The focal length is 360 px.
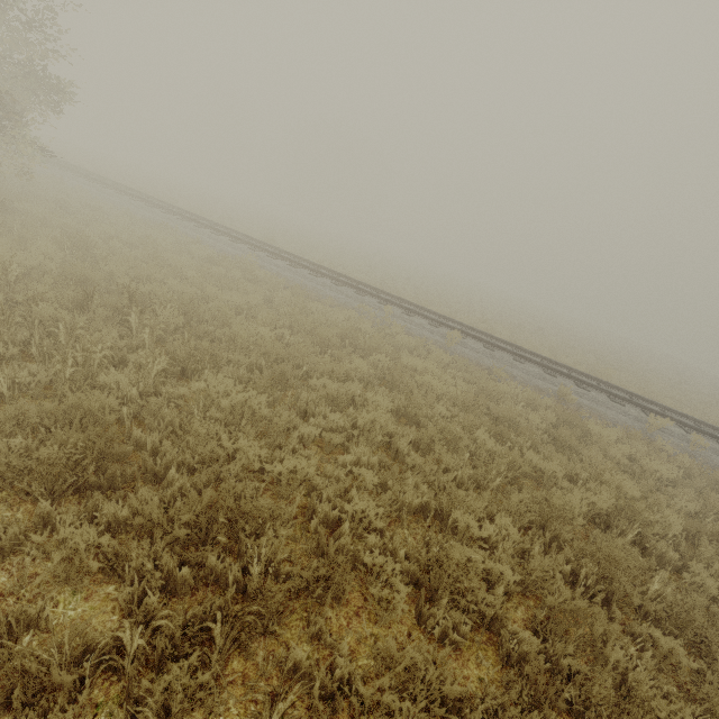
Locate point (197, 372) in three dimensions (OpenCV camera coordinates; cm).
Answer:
(-274, 22, 608)

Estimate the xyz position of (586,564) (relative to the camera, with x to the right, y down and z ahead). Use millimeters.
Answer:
(2840, 2560, 4488)

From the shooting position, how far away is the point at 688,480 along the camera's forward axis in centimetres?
853

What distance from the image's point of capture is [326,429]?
5703 millimetres

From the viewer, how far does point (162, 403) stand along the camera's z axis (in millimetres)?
4609

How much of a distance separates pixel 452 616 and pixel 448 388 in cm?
564

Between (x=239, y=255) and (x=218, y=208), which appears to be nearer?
(x=239, y=255)

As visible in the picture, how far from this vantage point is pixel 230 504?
339 centimetres

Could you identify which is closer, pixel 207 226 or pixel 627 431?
pixel 627 431

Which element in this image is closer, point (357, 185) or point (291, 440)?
point (291, 440)

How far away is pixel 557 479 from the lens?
6617 mm

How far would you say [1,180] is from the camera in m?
13.3

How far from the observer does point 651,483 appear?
23.5 feet

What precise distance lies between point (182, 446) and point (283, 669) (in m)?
2.52

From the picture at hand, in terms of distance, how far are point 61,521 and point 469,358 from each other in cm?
1062

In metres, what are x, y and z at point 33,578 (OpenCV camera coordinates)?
(-2.56, 1.71, 2.82)

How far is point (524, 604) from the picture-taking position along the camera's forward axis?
4.11m

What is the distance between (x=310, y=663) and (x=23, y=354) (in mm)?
5726

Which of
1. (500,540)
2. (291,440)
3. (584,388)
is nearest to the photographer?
(500,540)

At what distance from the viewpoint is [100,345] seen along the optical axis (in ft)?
15.9

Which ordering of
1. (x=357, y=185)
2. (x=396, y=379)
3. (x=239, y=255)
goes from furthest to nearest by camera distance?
(x=357, y=185) > (x=239, y=255) > (x=396, y=379)
